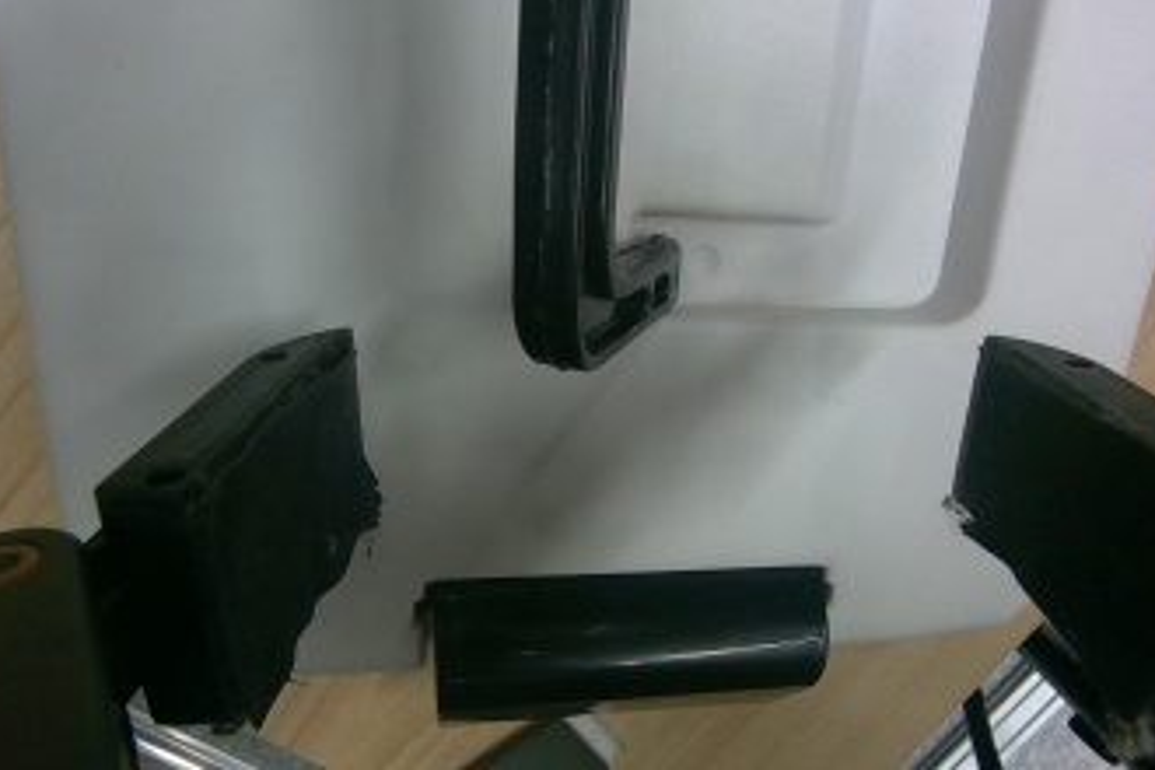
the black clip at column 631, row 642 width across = 22 mm.
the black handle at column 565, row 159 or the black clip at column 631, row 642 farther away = The black clip.
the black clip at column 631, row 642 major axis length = 69 mm.
